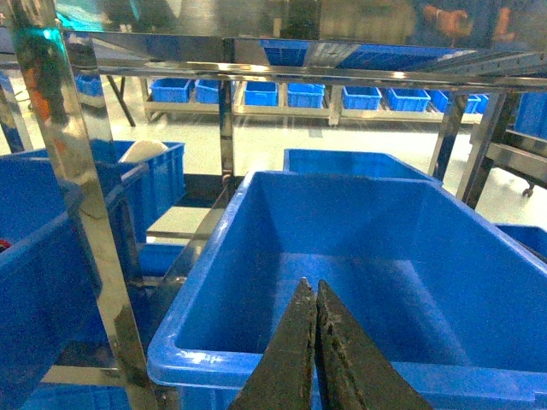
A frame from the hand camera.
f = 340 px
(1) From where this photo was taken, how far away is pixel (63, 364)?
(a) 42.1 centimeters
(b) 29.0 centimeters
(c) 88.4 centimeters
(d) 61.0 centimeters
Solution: a
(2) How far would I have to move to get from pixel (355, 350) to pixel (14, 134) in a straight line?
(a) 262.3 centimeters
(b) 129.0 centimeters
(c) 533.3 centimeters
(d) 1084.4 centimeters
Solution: b
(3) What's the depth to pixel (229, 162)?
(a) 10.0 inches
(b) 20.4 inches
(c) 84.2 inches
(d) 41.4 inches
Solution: d
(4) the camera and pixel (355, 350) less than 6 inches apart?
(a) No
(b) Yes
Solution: b
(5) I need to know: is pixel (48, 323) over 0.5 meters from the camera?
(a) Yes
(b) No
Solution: b
